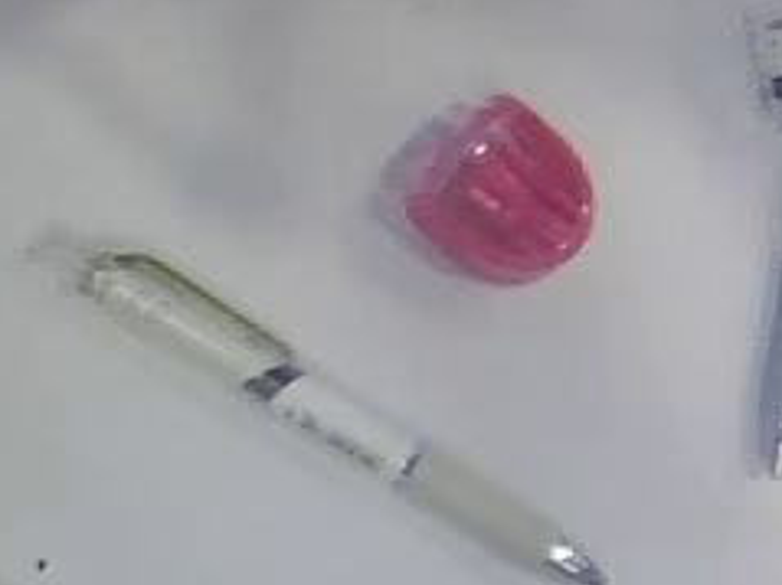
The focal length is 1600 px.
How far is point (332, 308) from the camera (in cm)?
37.4
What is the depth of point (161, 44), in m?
0.370
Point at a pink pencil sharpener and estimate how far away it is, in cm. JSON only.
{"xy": [498, 197], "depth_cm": 36.7}
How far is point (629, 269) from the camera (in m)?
0.388
